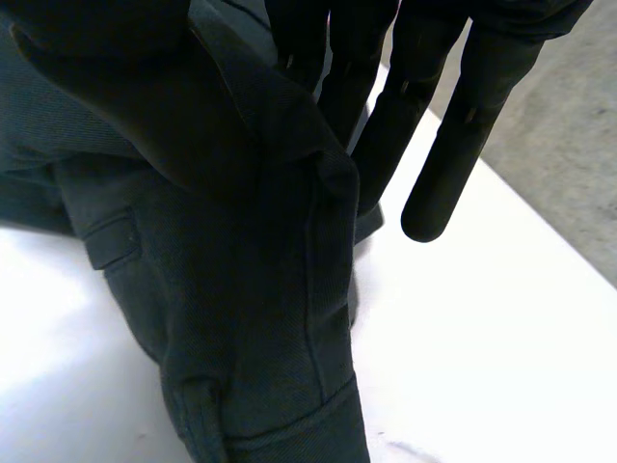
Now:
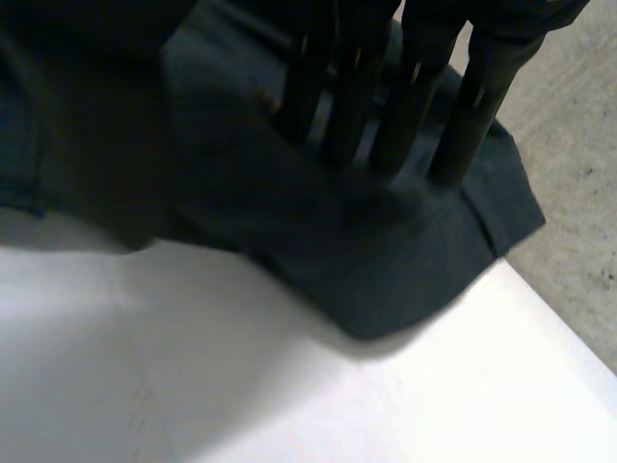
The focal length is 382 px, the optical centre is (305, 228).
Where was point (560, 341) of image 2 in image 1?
[566, 269]
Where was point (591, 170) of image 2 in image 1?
[603, 110]
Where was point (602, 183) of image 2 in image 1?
[613, 123]
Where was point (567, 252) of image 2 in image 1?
[579, 188]
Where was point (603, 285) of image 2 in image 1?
[612, 217]
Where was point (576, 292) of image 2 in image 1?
[587, 224]
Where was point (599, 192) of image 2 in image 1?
[610, 131]
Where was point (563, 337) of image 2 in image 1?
[570, 264]
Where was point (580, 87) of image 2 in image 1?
[595, 28]
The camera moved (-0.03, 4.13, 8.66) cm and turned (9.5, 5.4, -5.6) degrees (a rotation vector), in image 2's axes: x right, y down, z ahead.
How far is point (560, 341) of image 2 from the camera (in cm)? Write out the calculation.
In image 1: (566, 269)
Lens distortion: small
Corrected for the turn = (566, 269) rotated by (-9.5, -5.4, 5.6) degrees = (516, 354)
Disparity in x = 516 - 560 = -44 px
Pixels from centre = 516 - 305 = 211 px
Depth = (focal length * move right - pixels from centre * move ahead) / disparity = (382 * (-0.03) - 211 * 8.66) / (-44) = (-11.46 - 1827.26) / (-44) = -1838.72 / (-44) = 41.8 cm
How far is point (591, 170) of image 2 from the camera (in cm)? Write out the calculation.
In image 1: (603, 110)
Lens distortion: small
Corrected for the turn = (603, 110) rotated by (-9.5, -5.4, 5.6) degrees = (548, 207)
Disparity in x = 548 - 591 = -43 px
Pixels from centre = 548 - 305 = 243 px
Depth = (focal length * move right - pixels from centre * move ahead) / disparity = (382 * (-0.03) - 243 * 8.66) / (-43) = (-11.46 - 2104.38) / (-43) = -2115.84 / (-43) = 49.2 cm
